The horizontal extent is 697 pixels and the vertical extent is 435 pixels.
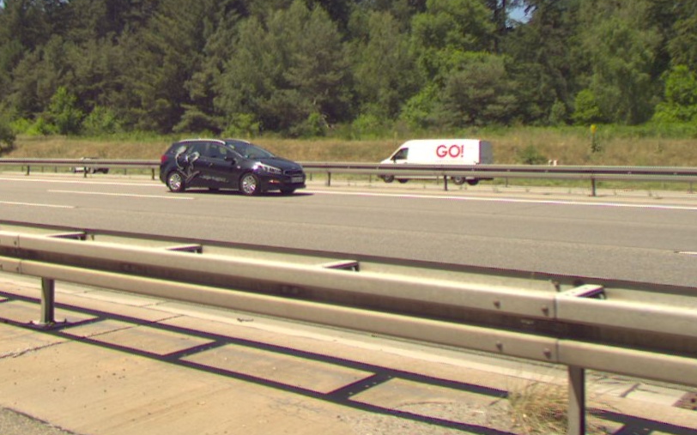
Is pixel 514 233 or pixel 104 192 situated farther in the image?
pixel 104 192

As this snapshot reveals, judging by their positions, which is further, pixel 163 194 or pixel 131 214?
pixel 163 194

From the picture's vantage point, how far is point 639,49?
228 ft

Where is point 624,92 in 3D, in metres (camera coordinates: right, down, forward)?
(20.20, -9.37, 69.03)

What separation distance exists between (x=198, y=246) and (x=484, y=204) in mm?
9155

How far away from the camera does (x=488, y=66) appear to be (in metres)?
74.0

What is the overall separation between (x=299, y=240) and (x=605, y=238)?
429 cm

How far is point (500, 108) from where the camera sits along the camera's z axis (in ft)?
241

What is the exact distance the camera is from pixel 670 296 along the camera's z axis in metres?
8.59

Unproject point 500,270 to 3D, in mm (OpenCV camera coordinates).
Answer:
(1564, 535, 9835)

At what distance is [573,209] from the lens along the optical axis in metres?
18.1

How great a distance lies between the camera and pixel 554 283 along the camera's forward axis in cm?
915

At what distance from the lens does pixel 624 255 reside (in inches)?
453

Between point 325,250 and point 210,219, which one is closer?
point 325,250

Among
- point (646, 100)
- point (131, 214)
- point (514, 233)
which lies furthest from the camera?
point (646, 100)

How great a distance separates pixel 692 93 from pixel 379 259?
7407 cm

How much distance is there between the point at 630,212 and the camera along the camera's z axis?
57.5ft

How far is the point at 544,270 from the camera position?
9.99 meters

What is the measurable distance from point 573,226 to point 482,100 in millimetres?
61236

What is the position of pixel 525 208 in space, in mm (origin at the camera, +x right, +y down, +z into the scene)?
(3487, -225, 18561)

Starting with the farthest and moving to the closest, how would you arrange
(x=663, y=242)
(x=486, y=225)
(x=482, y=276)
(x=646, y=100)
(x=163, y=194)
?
1. (x=646, y=100)
2. (x=163, y=194)
3. (x=486, y=225)
4. (x=663, y=242)
5. (x=482, y=276)

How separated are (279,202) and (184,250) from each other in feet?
29.3

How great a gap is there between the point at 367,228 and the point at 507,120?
63875 millimetres
